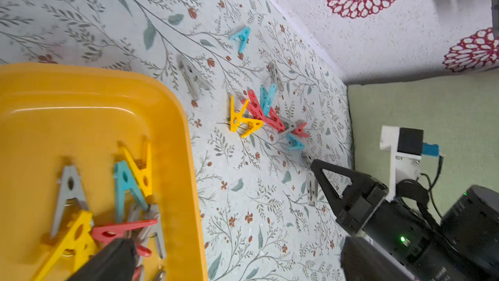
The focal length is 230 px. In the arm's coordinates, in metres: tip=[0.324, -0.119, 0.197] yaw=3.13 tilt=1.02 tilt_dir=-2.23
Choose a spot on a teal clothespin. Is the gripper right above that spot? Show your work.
Teal clothespin: pixel (125, 184)
Going straight down, the gripper lands at: (106, 214)
Offset right in the image ≈ 0.011 m
Offset up in the image ≈ 0.027 m
Image right, in the arm's axes = (cos(yaw), sin(yaw)) = (cos(3.13), sin(3.13)) = (-1.000, 0.012)
Image up, in the arm's axes = (-sin(yaw), cos(yaw)) = (-0.012, -1.000)
Move = offset right × image right + offset up × image up = 0.011 × (-1.000, 0.012) + 0.027 × (-0.012, -1.000) = (-0.011, -0.027) m
Target = tip + move = (0.324, -0.119) + (-0.011, -0.027) = (0.313, -0.146) m
Distance to move = √((-0.011)² + (-0.027)²) = 0.029 m
Lined up (within 0.02 m)? 0.029 ≥ 0.02, so no
